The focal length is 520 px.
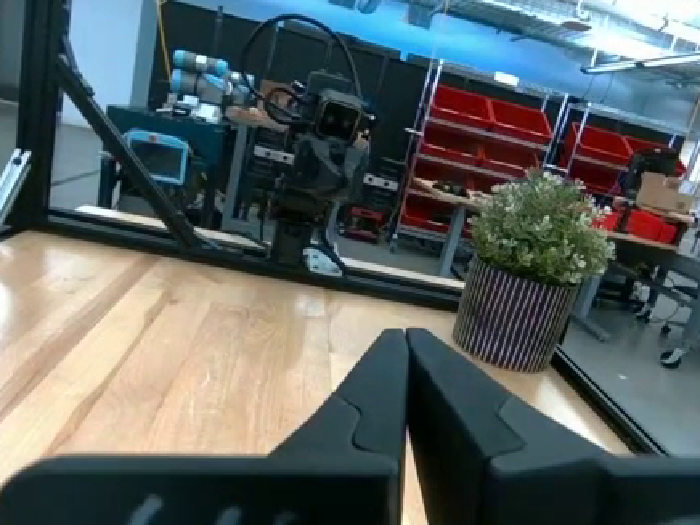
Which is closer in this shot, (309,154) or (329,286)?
(309,154)

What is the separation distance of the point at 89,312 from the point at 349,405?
21.00 inches

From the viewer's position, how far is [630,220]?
3.510 m

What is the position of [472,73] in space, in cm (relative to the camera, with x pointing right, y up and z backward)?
(111.8, 172.3, -470.7)

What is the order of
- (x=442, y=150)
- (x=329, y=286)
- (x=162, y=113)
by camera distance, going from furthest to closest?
(x=442, y=150)
(x=162, y=113)
(x=329, y=286)

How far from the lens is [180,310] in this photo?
58.5 cm

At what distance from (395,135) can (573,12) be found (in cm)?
215.0

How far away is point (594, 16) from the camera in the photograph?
4920 millimetres

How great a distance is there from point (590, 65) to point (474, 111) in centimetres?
149.8

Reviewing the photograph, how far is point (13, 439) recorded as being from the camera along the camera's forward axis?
342 mm

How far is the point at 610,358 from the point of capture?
317.9 cm

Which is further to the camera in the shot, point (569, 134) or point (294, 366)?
point (569, 134)

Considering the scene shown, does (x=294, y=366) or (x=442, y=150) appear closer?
(x=294, y=366)

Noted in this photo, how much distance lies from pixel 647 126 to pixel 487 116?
1.580 meters

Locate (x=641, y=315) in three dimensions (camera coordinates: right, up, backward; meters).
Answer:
(2.312, -0.420, -4.095)

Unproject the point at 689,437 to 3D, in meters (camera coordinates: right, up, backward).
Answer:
(1.593, -0.821, -2.414)

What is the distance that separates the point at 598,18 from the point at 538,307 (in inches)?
211.64

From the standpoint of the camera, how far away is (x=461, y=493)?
0.068 metres

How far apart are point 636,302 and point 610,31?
2736 mm

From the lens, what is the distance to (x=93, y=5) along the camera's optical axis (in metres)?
4.560

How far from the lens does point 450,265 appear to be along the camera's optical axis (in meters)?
3.612

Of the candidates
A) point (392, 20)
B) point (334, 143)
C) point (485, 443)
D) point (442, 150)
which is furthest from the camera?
point (392, 20)

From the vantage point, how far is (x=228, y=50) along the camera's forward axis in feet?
14.640
